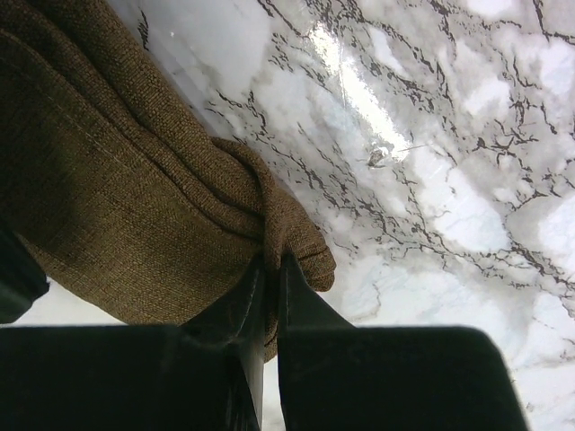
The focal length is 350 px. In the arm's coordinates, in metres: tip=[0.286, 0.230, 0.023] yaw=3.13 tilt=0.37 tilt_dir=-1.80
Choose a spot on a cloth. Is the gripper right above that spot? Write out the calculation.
Cloth: pixel (146, 213)
Spot straight below the gripper: (274, 250)
Offset right in the picture ≈ -0.046 m
Offset up in the picture ≈ 0.029 m
Picture right, in the arm's axes = (cos(yaw), sin(yaw)) = (cos(3.13), sin(3.13)) = (-1.000, 0.012)
Picture up, in the arm's axes = (-sin(yaw), cos(yaw)) = (-0.012, -1.000)
Move = offset right × picture right + offset up × picture up = -0.046 × (-1.000, 0.012) + 0.029 × (-0.012, -1.000) = (0.046, -0.030) m
Target = tip + move = (0.286, 0.230) + (0.046, -0.030) = (0.332, 0.200) m
Length of the move = √(0.046² + (-0.030)²) = 0.055 m
Lined up (within 0.02 m)? 0.055 ≥ 0.02, so no
